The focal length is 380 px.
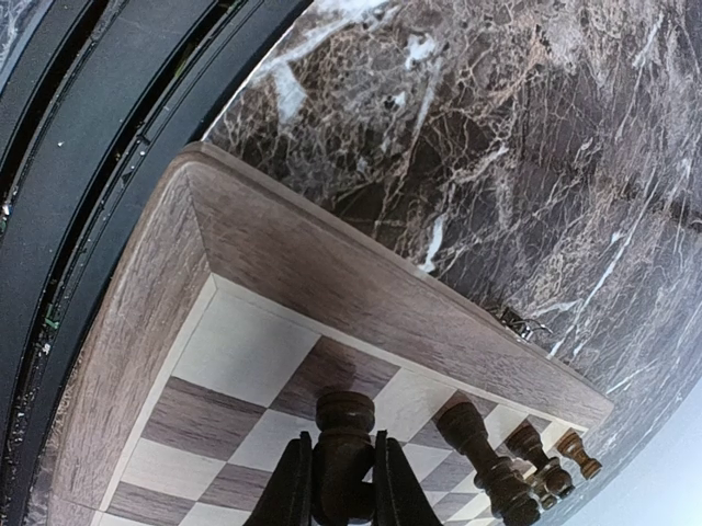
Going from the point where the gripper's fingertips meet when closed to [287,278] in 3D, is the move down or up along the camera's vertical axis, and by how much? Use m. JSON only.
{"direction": "up", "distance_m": 0.048}

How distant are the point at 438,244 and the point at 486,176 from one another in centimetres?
2.9

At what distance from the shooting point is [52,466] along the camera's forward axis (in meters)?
0.12

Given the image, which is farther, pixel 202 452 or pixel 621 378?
pixel 621 378

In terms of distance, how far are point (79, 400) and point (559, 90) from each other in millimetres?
192

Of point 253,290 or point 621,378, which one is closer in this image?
point 253,290

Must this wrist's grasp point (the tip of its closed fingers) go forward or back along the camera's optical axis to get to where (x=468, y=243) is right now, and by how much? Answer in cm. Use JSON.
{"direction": "forward", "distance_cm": 3.8}

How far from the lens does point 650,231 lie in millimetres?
169

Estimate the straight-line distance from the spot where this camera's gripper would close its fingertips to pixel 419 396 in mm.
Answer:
39

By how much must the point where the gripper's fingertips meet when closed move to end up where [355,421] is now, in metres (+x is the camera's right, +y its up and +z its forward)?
(0.004, 0.008, 0.005)

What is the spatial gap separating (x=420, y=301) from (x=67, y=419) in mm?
114

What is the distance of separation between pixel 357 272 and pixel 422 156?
45mm

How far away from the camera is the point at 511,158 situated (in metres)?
0.12

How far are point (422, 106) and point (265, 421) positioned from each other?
107 mm

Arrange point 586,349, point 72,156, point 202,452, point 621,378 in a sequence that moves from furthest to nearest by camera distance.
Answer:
point 621,378 > point 586,349 > point 202,452 > point 72,156

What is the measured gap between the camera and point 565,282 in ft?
0.52

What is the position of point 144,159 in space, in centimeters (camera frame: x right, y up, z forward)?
(-5.3, 2.8, 9.0)

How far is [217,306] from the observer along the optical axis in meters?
0.09

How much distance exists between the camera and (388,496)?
65 mm

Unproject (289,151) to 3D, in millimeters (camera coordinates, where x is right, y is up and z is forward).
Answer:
(-14, 31, 100)

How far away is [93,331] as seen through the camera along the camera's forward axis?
0.08 meters

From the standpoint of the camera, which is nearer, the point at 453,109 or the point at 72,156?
the point at 72,156

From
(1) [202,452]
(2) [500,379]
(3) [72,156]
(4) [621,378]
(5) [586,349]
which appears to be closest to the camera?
(3) [72,156]

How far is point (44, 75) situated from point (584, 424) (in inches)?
11.96

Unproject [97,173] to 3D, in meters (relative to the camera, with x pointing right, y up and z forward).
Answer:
(-0.067, 0.025, 0.086)

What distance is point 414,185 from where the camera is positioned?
0.12m

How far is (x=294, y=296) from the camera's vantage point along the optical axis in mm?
92
